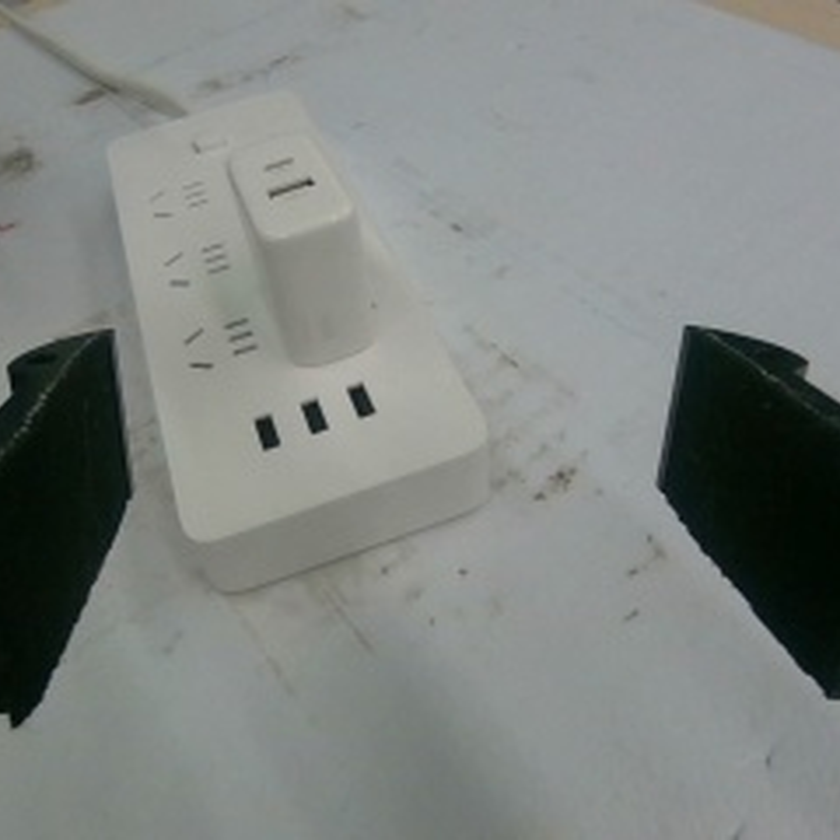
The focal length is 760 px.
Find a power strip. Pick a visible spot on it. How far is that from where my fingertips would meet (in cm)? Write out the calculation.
Where the fingertips would meet: at (395, 463), depth ≈ 11.2 cm
Power strip: at (323, 425), depth ≈ 21.1 cm
Forward = object depth - fingertip depth = 21.1 - 11.2 = 9.9 cm
Right of the fingertips ≈ -1.2 cm
Down from the fingertips ≈ -0.5 cm
Distance = √(forward² + right² + down²) = √(9.9² + (-1.2)² + (-0.5)²) = 10.0 cm
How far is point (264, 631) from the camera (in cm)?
20.7
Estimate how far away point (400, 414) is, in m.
0.209
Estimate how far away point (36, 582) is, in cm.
8.4
